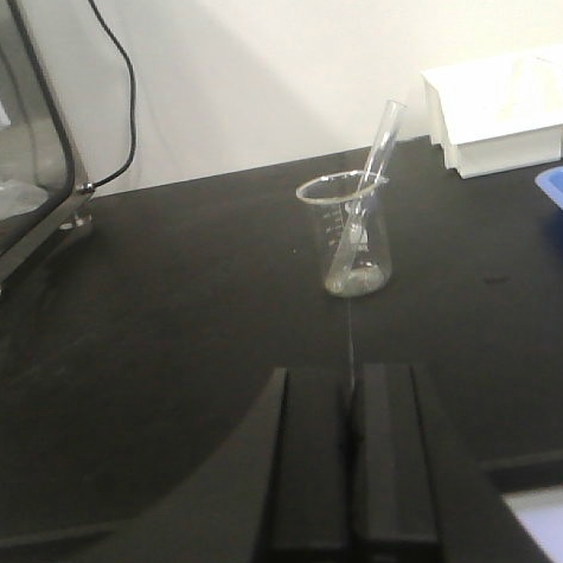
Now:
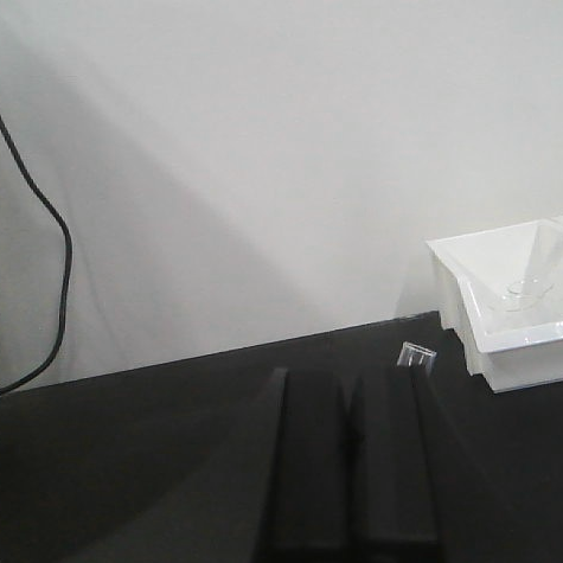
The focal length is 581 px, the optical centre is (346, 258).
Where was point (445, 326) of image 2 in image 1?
[433, 143]
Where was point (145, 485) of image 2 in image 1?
[215, 235]
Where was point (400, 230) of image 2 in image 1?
[400, 64]
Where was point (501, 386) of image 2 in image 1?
[468, 173]
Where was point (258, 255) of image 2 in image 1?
[284, 86]
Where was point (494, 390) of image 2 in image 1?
[463, 176]
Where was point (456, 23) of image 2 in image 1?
out of view
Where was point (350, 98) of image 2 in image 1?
out of view
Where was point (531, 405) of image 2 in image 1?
[487, 182]
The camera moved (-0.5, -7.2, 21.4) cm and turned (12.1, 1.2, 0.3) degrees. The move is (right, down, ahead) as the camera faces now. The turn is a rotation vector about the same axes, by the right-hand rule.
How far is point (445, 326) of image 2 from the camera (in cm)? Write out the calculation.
In image 1: (433, 143)
Lens distortion: small
With the camera's turn undone = (433, 143) rotated by (-12.1, -1.2, -0.3) degrees = (419, 267)
Disparity in y = 267 - 326 = -59 px
Pixels from centre = 267 - 258 = 9 px
Depth = (focal length * move down - pixels from centre * move ahead) / disparity = (581 * (-7.2) - 9 * 21.4) / (-59) = (-4183.2 - 192.6) / (-59) = -4375.8 / (-59) = 74.2 cm
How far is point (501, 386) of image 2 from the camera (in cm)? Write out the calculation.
In image 1: (468, 173)
Lens distortion: small
With the camera's turn undone = (468, 173) rotated by (-12.1, -1.2, -0.3) degrees = (454, 296)
Disparity in y = 296 - 386 = -90 px
Pixels from centre = 296 - 258 = 38 px
Depth = (focal length * move down - pixels from centre * move ahead) / disparity = (581 * (-7.2) - 38 * 21.4) / (-90) = (-4183.2 - 813.2) / (-90) = -4996.4 / (-90) = 55.5 cm
